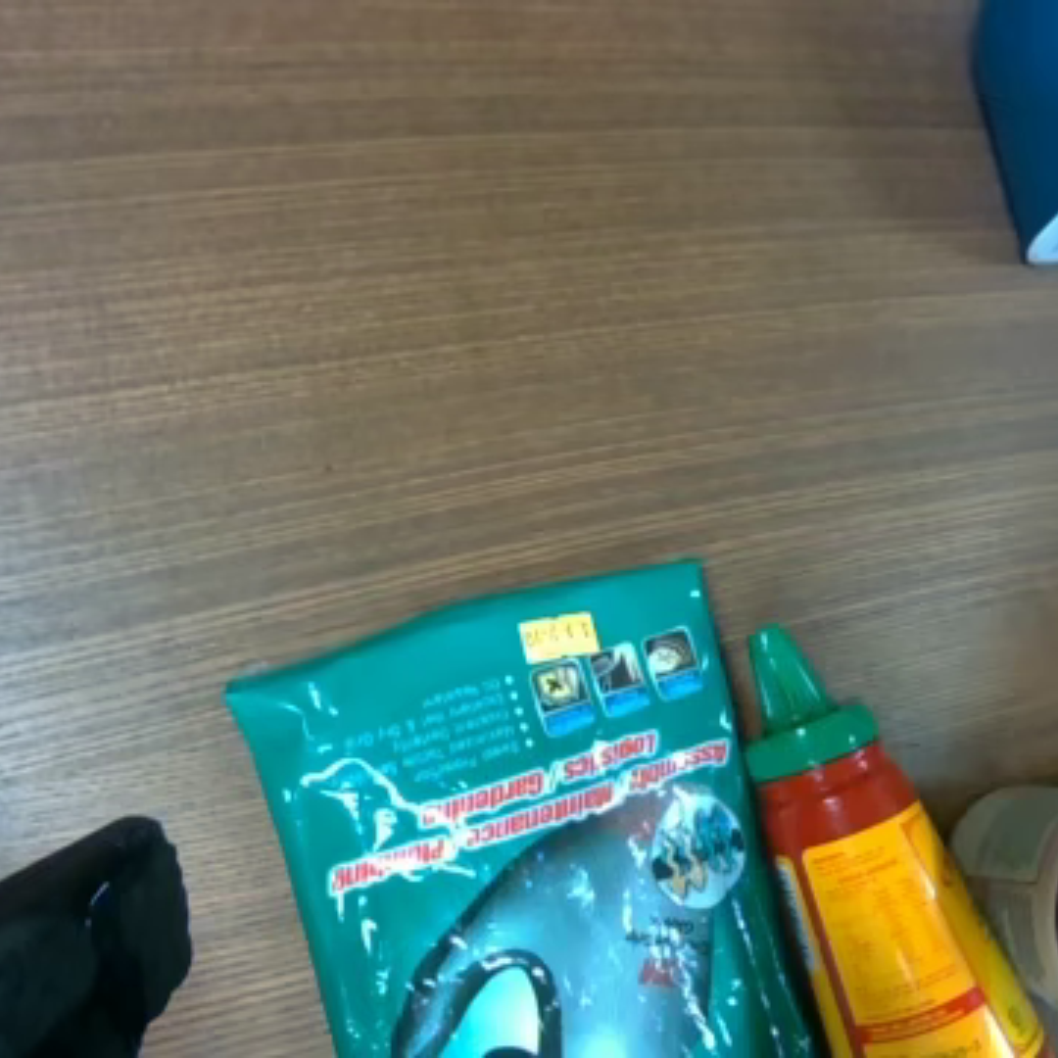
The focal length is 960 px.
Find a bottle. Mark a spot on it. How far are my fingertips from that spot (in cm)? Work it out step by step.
Where the fingertips would meet: at (631, 869), depth ≈ 9.5 cm
Bottle: at (921, 997), depth ≈ 25.3 cm
Forward = object depth - fingertip depth = 25.3 - 9.5 = 15.8 cm
Right of the fingertips ≈ 7.6 cm
Down from the fingertips ≈ 9.1 cm
Total distance = √(forward² + right² + down²) = √(15.8² + 7.6² + 9.1²) = 19.8 cm
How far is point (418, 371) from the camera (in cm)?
29.8
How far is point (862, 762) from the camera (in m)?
0.274
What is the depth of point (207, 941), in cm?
25.3
